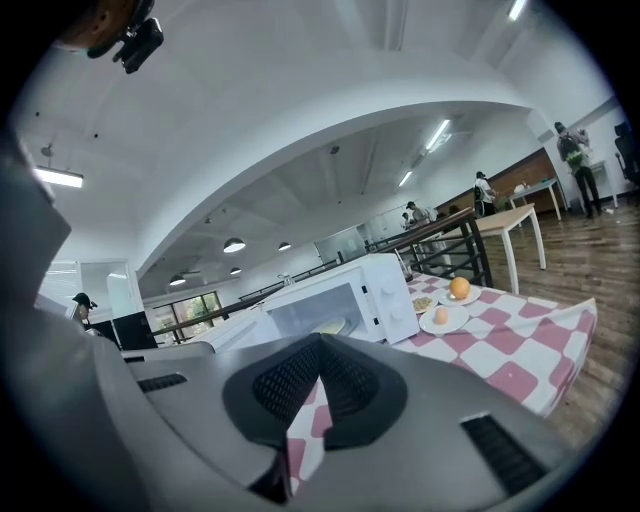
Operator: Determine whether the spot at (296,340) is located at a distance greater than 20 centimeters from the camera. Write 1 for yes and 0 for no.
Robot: 0
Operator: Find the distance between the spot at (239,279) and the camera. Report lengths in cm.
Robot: 460.8 centimeters.
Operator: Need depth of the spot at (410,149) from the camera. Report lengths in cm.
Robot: 301.3 centimeters.
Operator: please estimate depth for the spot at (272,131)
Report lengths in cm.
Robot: 120.1 centimeters.
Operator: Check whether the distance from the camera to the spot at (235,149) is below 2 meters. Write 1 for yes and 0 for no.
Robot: 1
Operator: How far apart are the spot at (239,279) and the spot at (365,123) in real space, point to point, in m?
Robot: 5.077 meters.
